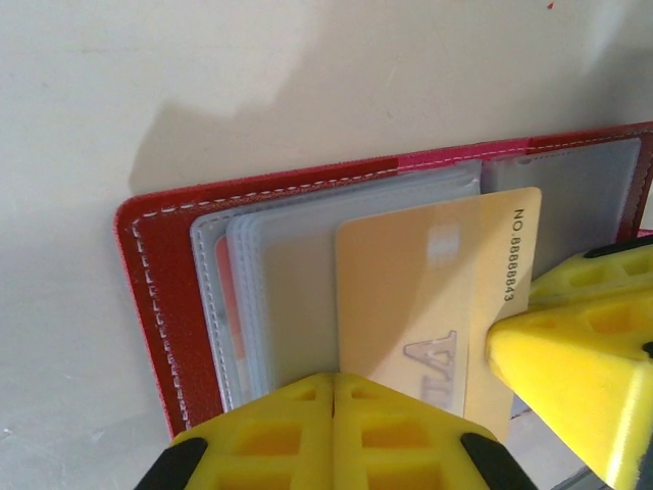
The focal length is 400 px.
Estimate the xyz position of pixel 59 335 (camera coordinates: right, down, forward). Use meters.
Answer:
(-0.048, 0.016, 0.071)

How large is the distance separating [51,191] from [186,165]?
21mm

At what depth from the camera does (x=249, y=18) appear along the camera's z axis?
0.068 meters

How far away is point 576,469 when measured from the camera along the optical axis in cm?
21.8

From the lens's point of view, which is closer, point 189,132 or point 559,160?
point 189,132

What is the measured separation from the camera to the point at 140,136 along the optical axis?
0.218 ft

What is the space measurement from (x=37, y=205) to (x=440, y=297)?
8.2 cm

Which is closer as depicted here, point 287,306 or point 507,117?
point 287,306

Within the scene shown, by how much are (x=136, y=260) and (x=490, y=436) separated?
6.5cm

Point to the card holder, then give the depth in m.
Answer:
(163, 286), 0.072 m

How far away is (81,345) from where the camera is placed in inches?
2.90

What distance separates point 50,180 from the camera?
0.063m

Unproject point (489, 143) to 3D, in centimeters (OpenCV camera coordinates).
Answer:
(4.1, -2.6, 10.2)

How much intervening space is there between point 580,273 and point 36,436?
0.136 m

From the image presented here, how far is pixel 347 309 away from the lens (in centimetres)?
8.5

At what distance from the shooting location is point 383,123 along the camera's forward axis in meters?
0.087

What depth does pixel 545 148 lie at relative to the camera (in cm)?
10.8
